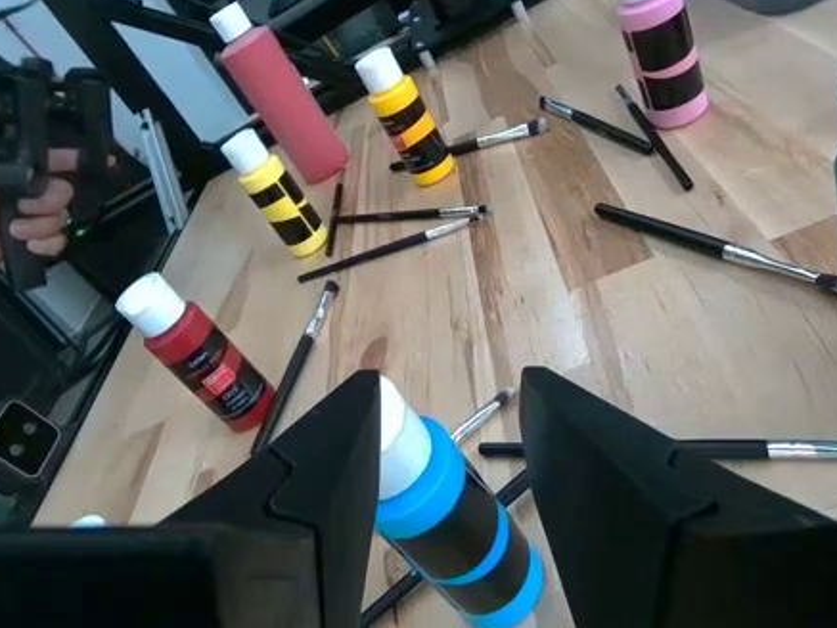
Without touching the camera, which way should the red bottle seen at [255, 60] be moved sideways so that it's centred horizontally in the frame?
[a] left
[b] right
b
Check this for me: is the red bottle narrower than 0.02 m?
[a] Yes
[b] No
b
